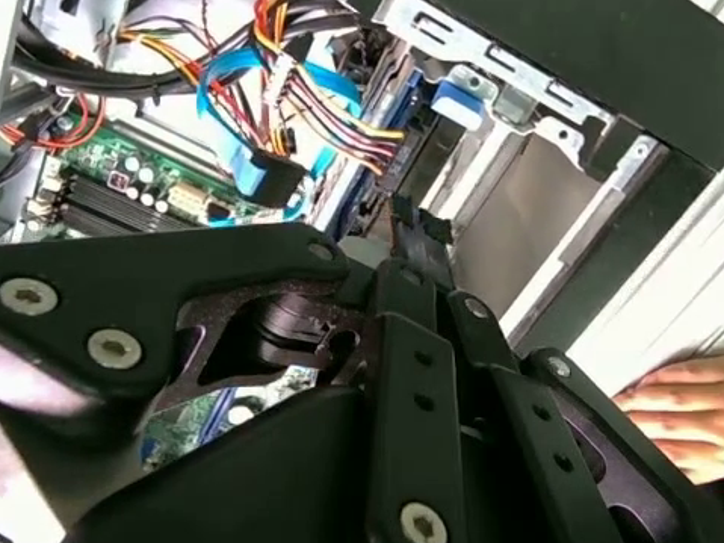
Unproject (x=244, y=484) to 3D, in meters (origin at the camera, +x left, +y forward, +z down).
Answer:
(0.013, 0.067, 0.024)

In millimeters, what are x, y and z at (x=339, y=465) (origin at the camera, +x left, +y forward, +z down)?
(3, 76, 25)

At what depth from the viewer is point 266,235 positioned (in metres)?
0.108

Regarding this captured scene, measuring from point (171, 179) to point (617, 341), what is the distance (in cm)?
33.2

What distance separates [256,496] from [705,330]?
451mm

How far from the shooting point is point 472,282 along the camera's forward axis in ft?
1.123

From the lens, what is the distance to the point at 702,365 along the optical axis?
42.6cm

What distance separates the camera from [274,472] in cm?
7.1

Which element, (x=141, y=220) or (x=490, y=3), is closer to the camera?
(x=490, y=3)

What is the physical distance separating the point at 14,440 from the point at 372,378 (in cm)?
4.5

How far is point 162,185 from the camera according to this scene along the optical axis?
0.366 meters

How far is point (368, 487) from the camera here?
66 mm

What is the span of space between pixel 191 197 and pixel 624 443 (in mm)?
308

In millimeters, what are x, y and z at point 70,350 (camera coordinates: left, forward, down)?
(32, 67, 9)

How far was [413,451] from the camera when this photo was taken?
7.3cm

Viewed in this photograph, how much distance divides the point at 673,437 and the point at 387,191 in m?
0.332

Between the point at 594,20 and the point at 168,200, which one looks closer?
the point at 594,20

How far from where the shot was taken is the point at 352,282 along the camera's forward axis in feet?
0.401

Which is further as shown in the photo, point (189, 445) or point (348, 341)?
point (189, 445)

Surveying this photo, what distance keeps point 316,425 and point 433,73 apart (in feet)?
0.495

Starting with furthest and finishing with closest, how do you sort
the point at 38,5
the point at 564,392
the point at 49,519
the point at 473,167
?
the point at 38,5 > the point at 473,167 > the point at 564,392 > the point at 49,519

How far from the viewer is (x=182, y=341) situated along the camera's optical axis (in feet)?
0.311

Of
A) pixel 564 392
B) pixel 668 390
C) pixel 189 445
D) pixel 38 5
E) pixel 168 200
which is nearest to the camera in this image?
pixel 564 392
